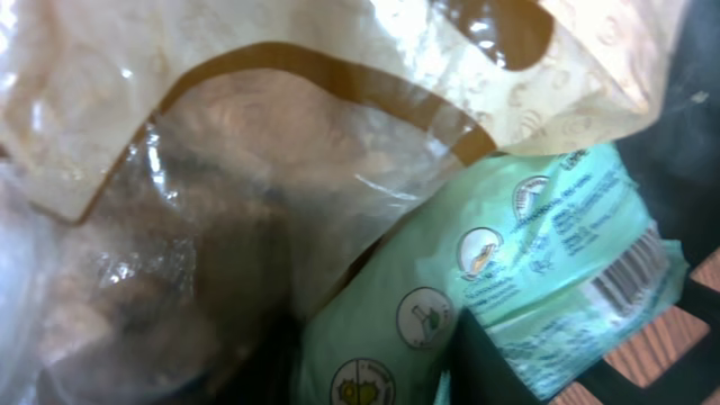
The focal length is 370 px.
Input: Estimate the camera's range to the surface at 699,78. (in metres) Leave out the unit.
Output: 0.111
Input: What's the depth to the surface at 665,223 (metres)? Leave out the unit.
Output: 0.119
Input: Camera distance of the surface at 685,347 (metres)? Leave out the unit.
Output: 0.099
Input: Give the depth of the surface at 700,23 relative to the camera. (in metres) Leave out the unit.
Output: 0.105
